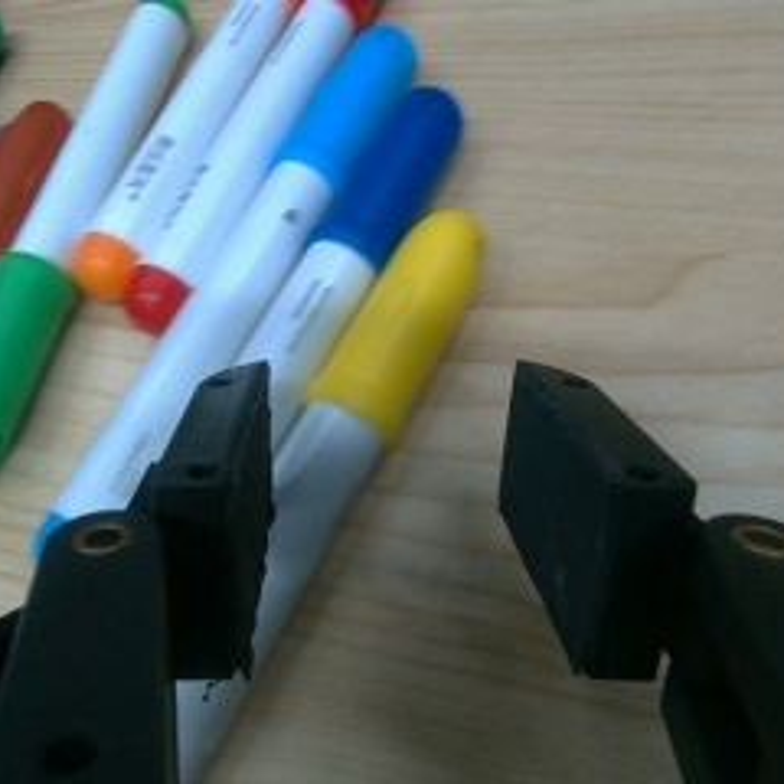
Input: Give your best guess for how wide the yellow cap @ x=380, y=367 is. Answer in mm.
Output: 16
Input: Please estimate how far the blue-capped marker @ x=400, y=168 lies from the yellow cap @ x=380, y=367. Answer in mm.
Output: 46
Input: distance from camera to the yellow cap @ x=380, y=367? Answer in mm.
Output: 119
